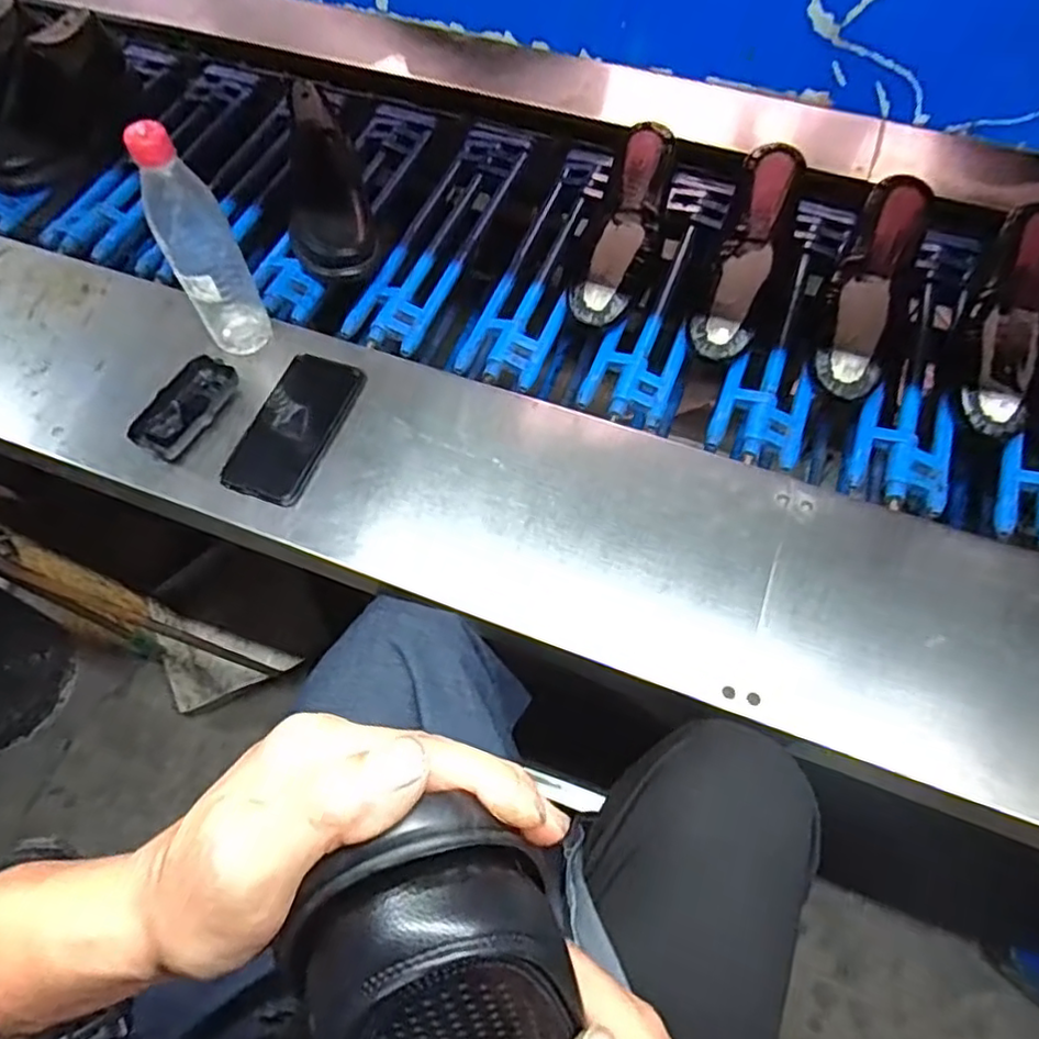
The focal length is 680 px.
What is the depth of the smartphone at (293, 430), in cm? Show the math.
Edges: (333, 360), (253, 497)
True size parallel to the image plane ≈ 15.3 cm
Size in pixels = sqrt((333 - 253)^2 + (497 - 360)^2) = 159 px
Distance from the camera = focal length * true size / size in pixels = 680 * 15.3 / 159 = 65.4 cm
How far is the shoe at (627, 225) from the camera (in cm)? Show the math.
Edges: (664, 126), (584, 325)
True size parallel to the image plane ≈ 24.6 cm
Size in pixels = sqrt((664 - 584)^2 + (325 - 126)^2) = 214 px
Distance from the camera = focal length * true size / size in pixels = 680 * 24.6 / 214 = 78.2 cm
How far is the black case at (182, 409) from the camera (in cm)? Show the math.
Edges: (223, 362), (147, 450)
True size parallel to the image plane ≈ 11.3 cm
Size in pixels = sqrt((223 - 147)^2 + (450 - 362)^2) = 116 px
Distance from the camera = focal length * true size / size in pixels = 680 * 11.3 / 116 = 66.2 cm
